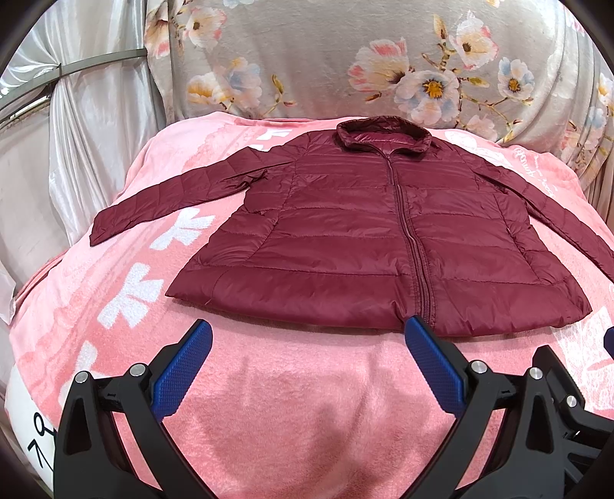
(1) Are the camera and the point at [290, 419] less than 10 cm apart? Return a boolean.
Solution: False
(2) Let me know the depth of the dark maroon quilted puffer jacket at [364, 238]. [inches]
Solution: 10.1
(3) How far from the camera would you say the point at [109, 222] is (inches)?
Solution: 15.3
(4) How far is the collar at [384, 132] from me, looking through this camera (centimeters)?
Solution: 53.2
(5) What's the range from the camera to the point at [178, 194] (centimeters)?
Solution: 43.8
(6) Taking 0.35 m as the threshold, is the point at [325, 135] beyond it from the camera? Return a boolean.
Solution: True
